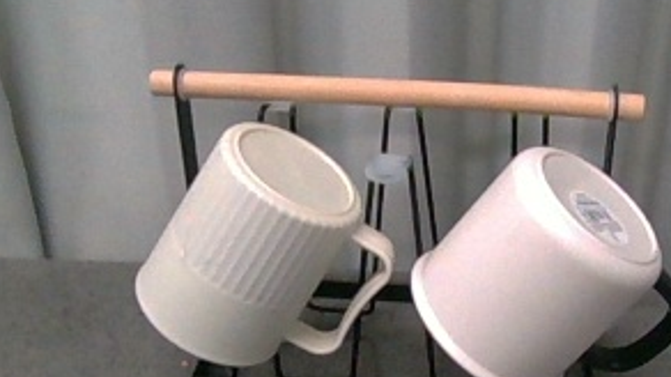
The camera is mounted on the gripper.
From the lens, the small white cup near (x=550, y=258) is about 40 cm away.
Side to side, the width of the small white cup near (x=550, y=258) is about 11 cm.
